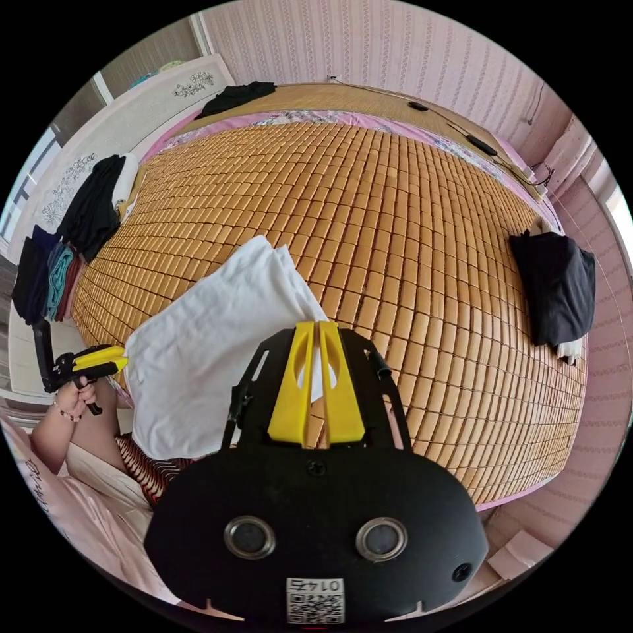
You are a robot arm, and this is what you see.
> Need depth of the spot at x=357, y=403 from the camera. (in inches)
2.7 inches.
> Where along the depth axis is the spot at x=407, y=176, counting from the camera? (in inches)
11.1 inches.
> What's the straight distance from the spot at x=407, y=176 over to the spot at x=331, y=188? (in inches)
6.8 inches.
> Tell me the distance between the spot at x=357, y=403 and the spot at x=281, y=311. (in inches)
7.0 inches.
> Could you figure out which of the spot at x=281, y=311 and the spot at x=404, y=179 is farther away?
The spot at x=404, y=179.
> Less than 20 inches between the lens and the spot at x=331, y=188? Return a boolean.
True
